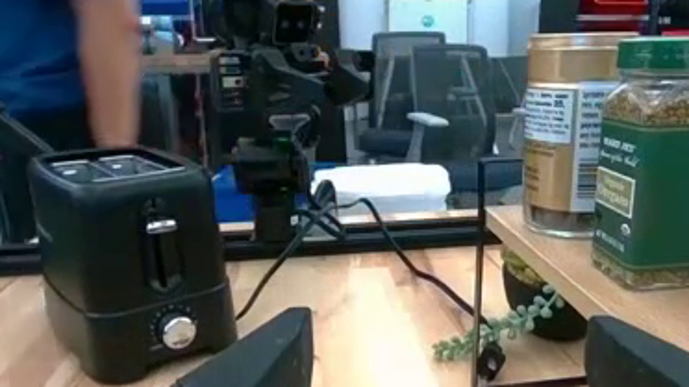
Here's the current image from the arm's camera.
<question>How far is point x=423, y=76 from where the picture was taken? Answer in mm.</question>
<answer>It's 3260 millimeters away.</answer>
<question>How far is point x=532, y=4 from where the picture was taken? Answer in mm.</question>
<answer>It's 4879 millimeters away.</answer>
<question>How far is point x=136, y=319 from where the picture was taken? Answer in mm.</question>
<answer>It's 480 millimeters away.</answer>
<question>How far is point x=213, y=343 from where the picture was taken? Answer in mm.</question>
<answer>It's 516 millimeters away.</answer>
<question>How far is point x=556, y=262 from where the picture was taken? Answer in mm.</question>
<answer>It's 295 millimeters away.</answer>
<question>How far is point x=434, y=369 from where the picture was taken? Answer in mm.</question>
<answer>It's 478 millimeters away.</answer>
